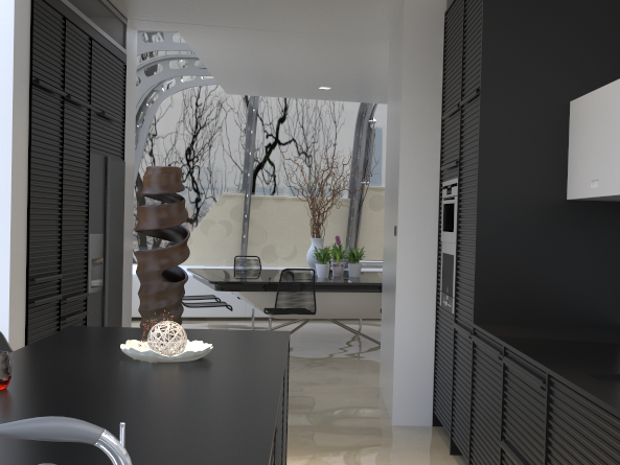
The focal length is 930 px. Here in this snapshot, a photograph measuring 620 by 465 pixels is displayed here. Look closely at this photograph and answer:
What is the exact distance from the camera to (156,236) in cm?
849

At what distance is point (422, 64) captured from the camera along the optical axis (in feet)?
20.5

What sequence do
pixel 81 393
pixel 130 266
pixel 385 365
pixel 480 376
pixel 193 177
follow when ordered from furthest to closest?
pixel 193 177, pixel 130 266, pixel 385 365, pixel 480 376, pixel 81 393

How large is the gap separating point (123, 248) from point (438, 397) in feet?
9.24

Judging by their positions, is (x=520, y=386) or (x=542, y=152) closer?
(x=520, y=386)

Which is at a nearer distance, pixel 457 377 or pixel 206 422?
pixel 206 422

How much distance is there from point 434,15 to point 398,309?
200cm

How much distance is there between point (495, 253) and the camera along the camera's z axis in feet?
15.9

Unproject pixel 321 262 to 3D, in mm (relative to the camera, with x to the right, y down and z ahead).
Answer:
(130, 341, 10385)

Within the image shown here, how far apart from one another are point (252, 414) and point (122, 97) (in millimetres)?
5175

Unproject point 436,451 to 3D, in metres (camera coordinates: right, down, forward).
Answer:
(0.76, 1.33, 5.55)

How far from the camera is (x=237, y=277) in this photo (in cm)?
998

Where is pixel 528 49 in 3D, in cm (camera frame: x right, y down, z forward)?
(114, -96, 483)

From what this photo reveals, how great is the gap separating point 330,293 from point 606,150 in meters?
5.84

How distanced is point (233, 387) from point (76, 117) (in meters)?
3.54

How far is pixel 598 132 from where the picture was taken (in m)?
4.34

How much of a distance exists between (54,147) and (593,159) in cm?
304

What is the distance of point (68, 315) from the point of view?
5.84 metres

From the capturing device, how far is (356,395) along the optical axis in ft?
24.1

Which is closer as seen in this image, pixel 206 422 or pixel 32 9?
pixel 206 422

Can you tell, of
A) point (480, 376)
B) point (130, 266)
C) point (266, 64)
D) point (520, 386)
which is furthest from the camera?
point (266, 64)

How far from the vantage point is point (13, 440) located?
2080mm

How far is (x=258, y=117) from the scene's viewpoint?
41.6ft
